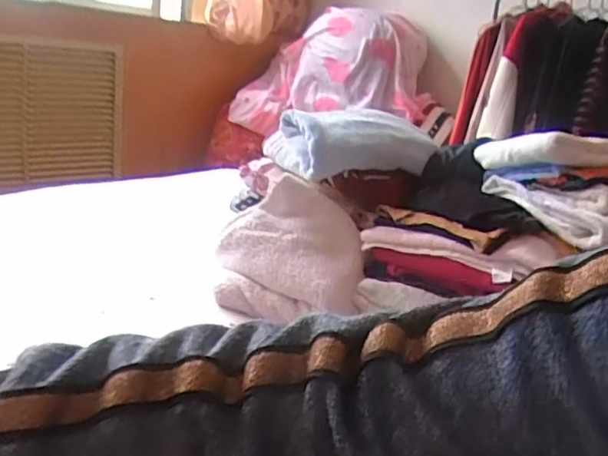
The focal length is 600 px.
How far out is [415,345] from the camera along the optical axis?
0.246m

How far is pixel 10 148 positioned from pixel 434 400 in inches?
106.11

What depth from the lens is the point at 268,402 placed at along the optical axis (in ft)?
0.804

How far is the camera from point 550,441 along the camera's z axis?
0.205m

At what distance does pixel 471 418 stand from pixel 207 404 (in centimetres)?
10.3

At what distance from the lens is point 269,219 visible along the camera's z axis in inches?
41.94

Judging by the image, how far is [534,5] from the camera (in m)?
1.872

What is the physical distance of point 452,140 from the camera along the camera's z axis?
1.899 m

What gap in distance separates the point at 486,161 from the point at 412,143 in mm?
151

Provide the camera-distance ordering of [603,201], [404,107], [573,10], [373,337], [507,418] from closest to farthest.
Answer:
[507,418] → [373,337] → [603,201] → [573,10] → [404,107]

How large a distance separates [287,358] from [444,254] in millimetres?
698

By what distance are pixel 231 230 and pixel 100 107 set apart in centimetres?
198.5

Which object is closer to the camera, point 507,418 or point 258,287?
point 507,418

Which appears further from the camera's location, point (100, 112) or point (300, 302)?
point (100, 112)

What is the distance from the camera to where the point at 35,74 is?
8.275 feet

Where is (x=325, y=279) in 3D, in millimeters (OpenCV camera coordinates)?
(34, 83, 963)

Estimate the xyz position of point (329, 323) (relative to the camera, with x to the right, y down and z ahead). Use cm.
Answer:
(1.1, 4.0, 25.3)

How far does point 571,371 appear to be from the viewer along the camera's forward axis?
20.0cm

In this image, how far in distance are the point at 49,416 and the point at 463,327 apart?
6.47 inches

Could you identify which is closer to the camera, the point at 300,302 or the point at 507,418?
the point at 507,418

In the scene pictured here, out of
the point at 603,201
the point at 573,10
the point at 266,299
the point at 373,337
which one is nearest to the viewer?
the point at 373,337

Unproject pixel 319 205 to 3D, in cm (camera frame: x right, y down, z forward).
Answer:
(2.8, -4.1, 107.9)

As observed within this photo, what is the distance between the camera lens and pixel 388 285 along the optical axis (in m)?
0.956
